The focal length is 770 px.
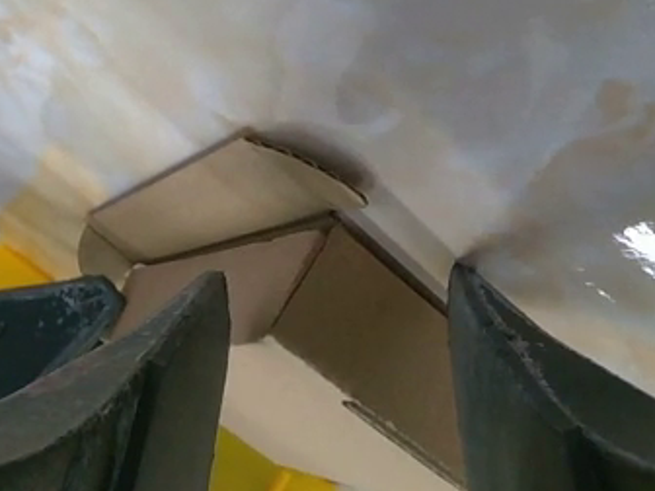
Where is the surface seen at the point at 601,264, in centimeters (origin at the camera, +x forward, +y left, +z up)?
(12.1, -4.4, -0.3)

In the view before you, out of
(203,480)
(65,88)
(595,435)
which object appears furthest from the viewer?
(65,88)

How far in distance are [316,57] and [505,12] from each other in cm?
3.6

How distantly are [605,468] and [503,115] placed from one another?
0.179 ft

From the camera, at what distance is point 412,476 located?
0.18 m

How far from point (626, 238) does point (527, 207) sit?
0.02 metres

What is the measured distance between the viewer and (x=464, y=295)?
0.13 metres

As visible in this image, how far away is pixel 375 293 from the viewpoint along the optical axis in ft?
0.51

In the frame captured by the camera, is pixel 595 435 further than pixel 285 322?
No

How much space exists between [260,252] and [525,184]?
0.243 ft

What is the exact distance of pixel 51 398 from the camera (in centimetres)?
8.7

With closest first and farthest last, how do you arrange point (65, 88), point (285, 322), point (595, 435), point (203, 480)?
point (595, 435) → point (203, 480) → point (285, 322) → point (65, 88)

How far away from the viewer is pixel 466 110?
10.6 centimetres

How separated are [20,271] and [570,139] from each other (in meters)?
0.32

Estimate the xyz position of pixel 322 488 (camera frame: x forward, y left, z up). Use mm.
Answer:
(408, 2, -125)

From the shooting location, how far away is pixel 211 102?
0.476 ft

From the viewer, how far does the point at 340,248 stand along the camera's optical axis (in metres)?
0.15

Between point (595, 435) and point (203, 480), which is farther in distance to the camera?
point (203, 480)

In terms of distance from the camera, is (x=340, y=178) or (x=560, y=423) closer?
(x=560, y=423)

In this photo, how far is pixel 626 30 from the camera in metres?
0.08

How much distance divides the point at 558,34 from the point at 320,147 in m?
0.06

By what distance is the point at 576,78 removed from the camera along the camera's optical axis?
9.1cm

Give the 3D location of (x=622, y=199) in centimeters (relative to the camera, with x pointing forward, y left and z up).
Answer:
(10.5, -4.1, 0.6)
